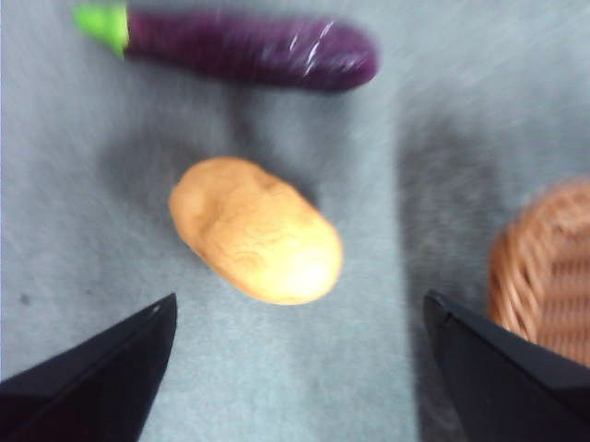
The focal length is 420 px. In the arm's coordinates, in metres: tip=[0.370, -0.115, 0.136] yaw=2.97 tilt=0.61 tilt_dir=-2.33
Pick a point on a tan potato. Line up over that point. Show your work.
Tan potato: at (244, 220)
Spot straight below the gripper: (225, 294)
Offset right in the image ≈ -0.002 m
Offset up in the image ≈ 0.038 m
Image right, in the arm's axes = (cos(yaw), sin(yaw)) = (cos(2.97), sin(2.97)) = (-0.985, 0.171)
Image up, in the arm's axes = (-sin(yaw), cos(yaw)) = (-0.171, -0.985)
Move = offset right × image right + offset up × image up = -0.002 × (-0.985, 0.171) + 0.038 × (-0.171, -0.985) = (-0.005, -0.038) m
New position = tip + move = (0.370, -0.115) + (-0.005, -0.038) = (0.365, -0.153) m
Distance to move = √((-0.005)² + (-0.038)²) = 0.038 m
Lined up to begin with (within 0.02 m)? 0.038 ≥ 0.02, so no
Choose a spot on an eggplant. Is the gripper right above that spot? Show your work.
Eggplant: at (306, 52)
Spot straight below the gripper: (225, 294)
Offset right in the image ≈ 0.039 m
Offset up in the image ≈ 0.144 m
Image right, in the arm's axes = (cos(yaw), sin(yaw)) = (cos(2.97), sin(2.97)) = (-0.985, 0.171)
Image up, in the arm's axes = (-sin(yaw), cos(yaw)) = (-0.171, -0.985)
Move = offset right × image right + offset up × image up = 0.039 × (-0.985, 0.171) + 0.144 × (-0.171, -0.985) = (-0.063, -0.135) m
New position = tip + move = (0.370, -0.115) + (-0.063, -0.135) = (0.307, -0.250) m
Distance to move = √((-0.063)² + (-0.135)²) = 0.149 m
Lined up (within 0.02 m)? 0.149 ≥ 0.02, so no
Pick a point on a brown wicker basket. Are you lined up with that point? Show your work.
Brown wicker basket: at (539, 262)
Spot straight below the gripper: (225, 294)
Offset right in the image ≈ 0.148 m
Offset up in the image ≈ 0.017 m
Image right, in the arm's axes = (cos(yaw), sin(yaw)) = (cos(2.97), sin(2.97)) = (-0.985, 0.171)
Image up, in the arm's axes = (-sin(yaw), cos(yaw)) = (-0.171, -0.985)
Move = offset right × image right + offset up × image up = 0.148 × (-0.985, 0.171) + 0.017 × (-0.171, -0.985) = (-0.149, 0.009) m
New position = tip + move = (0.370, -0.115) + (-0.149, 0.009) = (0.221, -0.106) m
Distance to move = √((-0.149)² + 0.009²) = 0.149 m
Lined up (within 0.02 m)? 0.149 ≥ 0.02, so no
